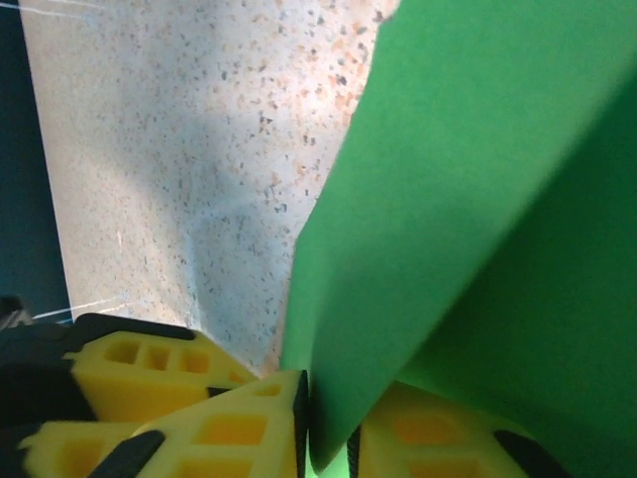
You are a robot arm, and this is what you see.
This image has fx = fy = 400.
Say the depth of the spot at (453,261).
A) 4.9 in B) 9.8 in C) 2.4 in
C) 2.4 in
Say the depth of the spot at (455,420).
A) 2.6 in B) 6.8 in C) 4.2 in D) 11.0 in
A) 2.6 in
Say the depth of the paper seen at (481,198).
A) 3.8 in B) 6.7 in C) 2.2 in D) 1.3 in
C) 2.2 in
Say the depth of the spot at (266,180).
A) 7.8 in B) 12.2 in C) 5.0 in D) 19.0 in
C) 5.0 in
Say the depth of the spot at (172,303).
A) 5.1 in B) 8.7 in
B) 8.7 in
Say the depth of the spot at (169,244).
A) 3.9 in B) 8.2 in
B) 8.2 in
